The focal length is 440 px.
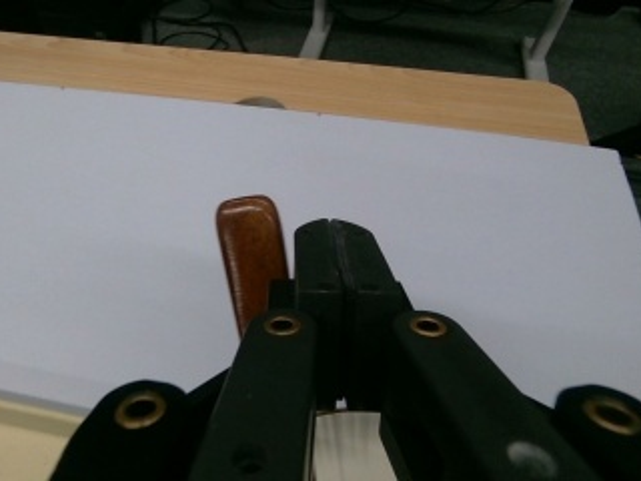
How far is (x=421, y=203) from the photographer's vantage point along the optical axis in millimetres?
264

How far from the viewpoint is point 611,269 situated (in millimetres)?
241

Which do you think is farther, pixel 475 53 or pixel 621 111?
pixel 475 53

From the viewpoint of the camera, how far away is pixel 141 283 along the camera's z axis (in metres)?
0.225

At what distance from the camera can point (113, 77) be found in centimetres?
36.0

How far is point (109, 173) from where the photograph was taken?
26.9cm

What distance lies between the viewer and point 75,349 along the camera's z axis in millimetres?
203

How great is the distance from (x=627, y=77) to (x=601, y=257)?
5.229 ft

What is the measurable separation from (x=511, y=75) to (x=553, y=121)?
51.50 inches

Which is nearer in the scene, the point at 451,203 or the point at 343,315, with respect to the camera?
the point at 343,315

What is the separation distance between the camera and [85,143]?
0.284 m

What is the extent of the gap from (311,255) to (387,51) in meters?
1.607

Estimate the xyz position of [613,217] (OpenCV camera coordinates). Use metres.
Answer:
(0.169, -0.013, 0.263)

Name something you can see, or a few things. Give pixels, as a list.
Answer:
- brown spoon [251, 253]

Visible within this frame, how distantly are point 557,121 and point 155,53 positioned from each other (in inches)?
13.46

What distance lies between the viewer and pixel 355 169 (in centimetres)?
27.9

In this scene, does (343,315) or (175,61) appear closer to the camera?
(343,315)

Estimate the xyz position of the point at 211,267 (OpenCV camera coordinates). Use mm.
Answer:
(-60, 15, 233)
